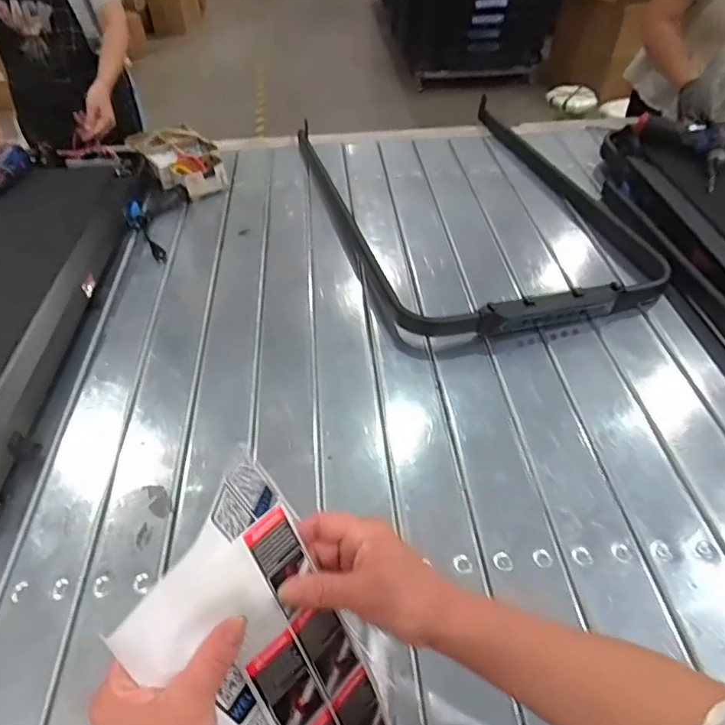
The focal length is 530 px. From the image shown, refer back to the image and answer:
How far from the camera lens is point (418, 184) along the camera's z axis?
1.43 m

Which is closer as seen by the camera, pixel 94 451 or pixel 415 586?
pixel 415 586

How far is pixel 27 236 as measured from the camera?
44.20 inches

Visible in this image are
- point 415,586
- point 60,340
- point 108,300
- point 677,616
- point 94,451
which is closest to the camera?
point 415,586

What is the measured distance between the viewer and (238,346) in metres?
0.94

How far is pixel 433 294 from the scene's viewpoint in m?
1.09

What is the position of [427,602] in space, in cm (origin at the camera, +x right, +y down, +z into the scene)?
(4.0, 14.9, 32.0)

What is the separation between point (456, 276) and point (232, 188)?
2.257 feet

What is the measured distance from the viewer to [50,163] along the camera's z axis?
1359 mm

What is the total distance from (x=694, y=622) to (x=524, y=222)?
913 millimetres

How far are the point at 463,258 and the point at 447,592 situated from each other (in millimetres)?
930

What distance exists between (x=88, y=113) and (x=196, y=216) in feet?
1.16

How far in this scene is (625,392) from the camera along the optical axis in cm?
87.9

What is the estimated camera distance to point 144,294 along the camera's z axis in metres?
1.08

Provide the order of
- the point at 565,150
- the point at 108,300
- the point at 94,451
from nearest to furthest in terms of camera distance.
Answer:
the point at 94,451, the point at 108,300, the point at 565,150

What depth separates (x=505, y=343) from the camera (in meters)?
0.96

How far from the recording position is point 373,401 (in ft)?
2.85

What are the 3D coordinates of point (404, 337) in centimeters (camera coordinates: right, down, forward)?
(7.5, -4.4, 97.9)

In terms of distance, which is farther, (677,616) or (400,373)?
(400,373)

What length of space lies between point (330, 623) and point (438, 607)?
3.09 inches

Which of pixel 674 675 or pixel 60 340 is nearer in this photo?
pixel 674 675

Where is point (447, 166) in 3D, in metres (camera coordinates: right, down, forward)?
(0.229, -0.536, 1.509)

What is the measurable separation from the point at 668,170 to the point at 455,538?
1082 mm
